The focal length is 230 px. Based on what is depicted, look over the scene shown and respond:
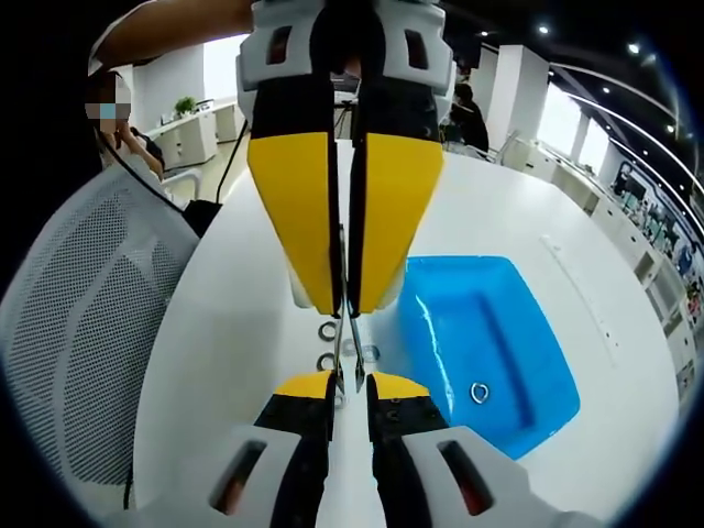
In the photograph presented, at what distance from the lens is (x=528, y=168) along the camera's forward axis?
7.753 ft

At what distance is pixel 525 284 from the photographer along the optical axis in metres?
0.172

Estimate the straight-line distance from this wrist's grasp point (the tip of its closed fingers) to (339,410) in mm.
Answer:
45

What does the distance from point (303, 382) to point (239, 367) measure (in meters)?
0.100

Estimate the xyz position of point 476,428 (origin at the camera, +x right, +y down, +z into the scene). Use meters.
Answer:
(0.094, 0.123, 0.129)

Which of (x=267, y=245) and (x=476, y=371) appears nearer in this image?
(x=476, y=371)

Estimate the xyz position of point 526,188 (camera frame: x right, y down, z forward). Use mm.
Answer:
(530, -246, 540)

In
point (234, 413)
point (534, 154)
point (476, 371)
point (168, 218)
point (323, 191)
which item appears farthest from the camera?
point (534, 154)

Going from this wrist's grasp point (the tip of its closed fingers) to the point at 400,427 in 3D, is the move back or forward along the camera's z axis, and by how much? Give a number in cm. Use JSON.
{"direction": "back", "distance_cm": 6.4}

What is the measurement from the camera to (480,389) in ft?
0.501

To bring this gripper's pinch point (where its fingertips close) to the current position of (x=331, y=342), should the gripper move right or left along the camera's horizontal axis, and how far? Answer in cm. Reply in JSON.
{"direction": "left", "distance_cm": 2.2}

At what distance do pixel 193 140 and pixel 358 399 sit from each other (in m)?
3.480

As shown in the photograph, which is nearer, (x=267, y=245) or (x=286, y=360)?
(x=286, y=360)

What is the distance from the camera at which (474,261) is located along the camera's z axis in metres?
0.192

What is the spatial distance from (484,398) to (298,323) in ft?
0.561

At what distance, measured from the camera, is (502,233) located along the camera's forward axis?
32.7 centimetres

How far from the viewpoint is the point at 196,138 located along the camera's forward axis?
7.203 feet

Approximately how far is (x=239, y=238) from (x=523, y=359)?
340 mm

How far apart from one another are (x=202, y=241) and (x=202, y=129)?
3174 millimetres

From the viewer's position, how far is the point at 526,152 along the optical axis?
2.344m

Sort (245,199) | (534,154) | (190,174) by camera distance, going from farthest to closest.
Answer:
(534,154)
(190,174)
(245,199)

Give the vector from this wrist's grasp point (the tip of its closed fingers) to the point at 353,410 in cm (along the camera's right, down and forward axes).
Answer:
(-0.4, 3.9, 1.8)

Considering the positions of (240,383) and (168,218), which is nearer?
(240,383)

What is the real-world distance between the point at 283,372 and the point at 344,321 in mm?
68

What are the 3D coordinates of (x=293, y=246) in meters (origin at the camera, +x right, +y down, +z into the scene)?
(-0.015, -0.005, 0.055)

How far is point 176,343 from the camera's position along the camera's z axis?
158 millimetres

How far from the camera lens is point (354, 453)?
4.74 inches
